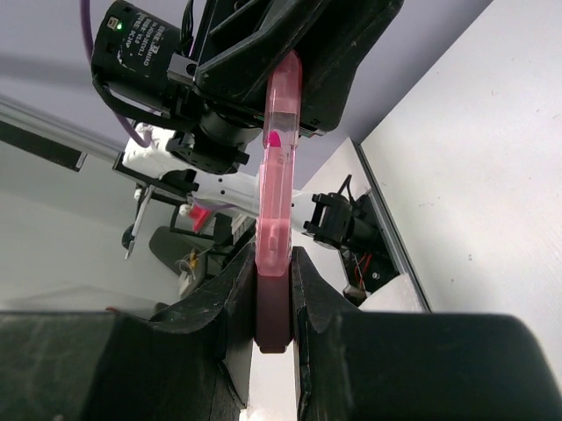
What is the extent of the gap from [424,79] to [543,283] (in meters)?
0.459

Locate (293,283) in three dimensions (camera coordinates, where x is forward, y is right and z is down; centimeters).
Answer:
(9.9, 0.1, 2.2)

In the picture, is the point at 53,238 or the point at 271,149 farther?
the point at 53,238

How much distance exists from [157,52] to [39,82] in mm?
621

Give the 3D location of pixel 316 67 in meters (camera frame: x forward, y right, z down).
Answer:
(0.123, 0.010, -0.051)

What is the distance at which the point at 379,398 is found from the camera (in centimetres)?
3.0

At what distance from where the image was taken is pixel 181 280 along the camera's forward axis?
280.7cm

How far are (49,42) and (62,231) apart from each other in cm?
230.8

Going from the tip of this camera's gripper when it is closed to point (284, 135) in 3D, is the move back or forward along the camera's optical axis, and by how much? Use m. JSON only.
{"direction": "back", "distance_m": 0.023}

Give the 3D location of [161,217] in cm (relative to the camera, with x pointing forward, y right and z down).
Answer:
(279.3, -103.6, 8.1)

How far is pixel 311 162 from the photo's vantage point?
87.7cm

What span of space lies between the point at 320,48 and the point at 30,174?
3.017m

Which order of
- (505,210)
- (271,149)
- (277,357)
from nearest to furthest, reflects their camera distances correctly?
(271,149), (505,210), (277,357)

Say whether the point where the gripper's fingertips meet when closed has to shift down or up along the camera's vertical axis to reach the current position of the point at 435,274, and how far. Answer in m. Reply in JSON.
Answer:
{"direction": "down", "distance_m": 0.079}

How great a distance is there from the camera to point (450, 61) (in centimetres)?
64.5

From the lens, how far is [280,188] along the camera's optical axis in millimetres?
124

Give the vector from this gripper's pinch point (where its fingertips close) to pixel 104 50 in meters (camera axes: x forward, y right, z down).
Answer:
(0.058, -0.106, -0.115)

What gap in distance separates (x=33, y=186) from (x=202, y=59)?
294.6cm

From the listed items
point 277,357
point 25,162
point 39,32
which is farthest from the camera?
point 25,162

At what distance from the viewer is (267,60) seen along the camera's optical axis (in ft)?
0.392

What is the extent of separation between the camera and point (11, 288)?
7.642 feet

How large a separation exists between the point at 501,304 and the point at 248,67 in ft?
1.429

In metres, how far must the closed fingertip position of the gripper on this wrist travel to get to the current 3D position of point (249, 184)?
0.413

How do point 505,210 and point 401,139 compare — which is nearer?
point 505,210

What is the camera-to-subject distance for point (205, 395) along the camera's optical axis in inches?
2.43

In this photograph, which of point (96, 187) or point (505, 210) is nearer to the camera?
point (505, 210)

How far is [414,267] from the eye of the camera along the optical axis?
1.791 feet
